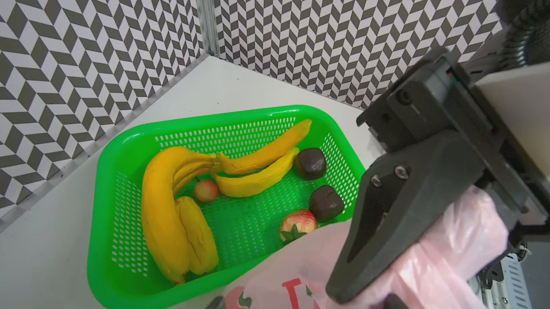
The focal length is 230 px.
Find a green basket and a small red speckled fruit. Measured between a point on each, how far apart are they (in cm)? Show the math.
Green basket: at (129, 286), depth ≈ 26.6 cm
Small red speckled fruit: at (300, 223), depth ≈ 35.5 cm
Gap across the image ≈ 20.4 cm
Depth gap = 35.5 - 26.6 = 8.9 cm
Total distance = √(gap across the image² + depth gap²) = √(20.4² + 8.9²) = 22.3 cm
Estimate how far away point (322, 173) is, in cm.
44.3
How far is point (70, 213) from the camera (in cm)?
36.9
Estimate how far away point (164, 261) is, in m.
0.27
